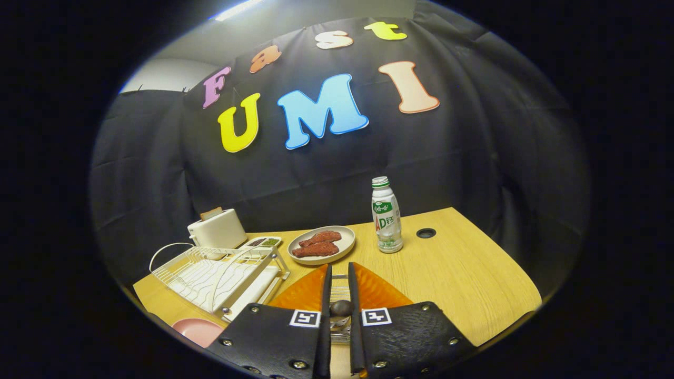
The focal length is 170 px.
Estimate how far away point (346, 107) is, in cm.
56.8
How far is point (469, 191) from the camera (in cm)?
53.3
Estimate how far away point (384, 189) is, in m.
0.346
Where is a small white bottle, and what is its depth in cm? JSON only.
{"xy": [385, 203], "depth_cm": 34.3}
